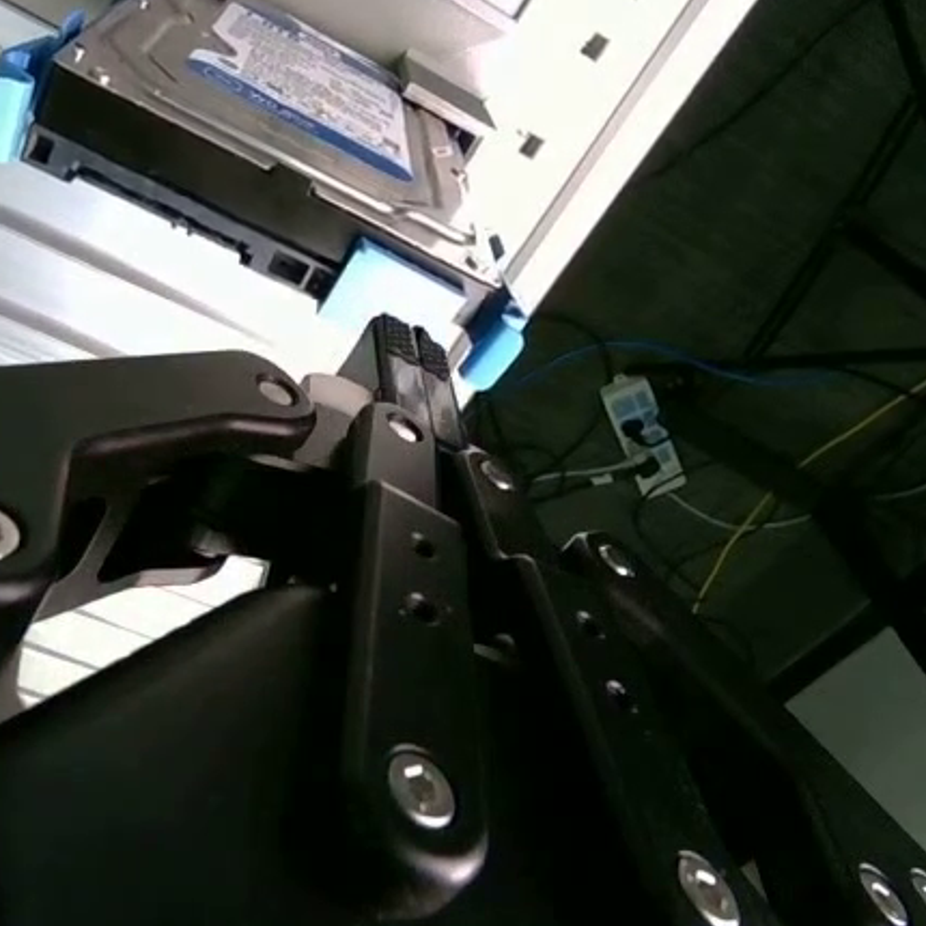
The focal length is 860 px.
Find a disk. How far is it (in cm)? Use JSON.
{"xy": [285, 102], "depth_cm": 20.4}
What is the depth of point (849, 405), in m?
1.346
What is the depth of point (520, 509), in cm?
12.1
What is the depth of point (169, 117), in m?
0.165
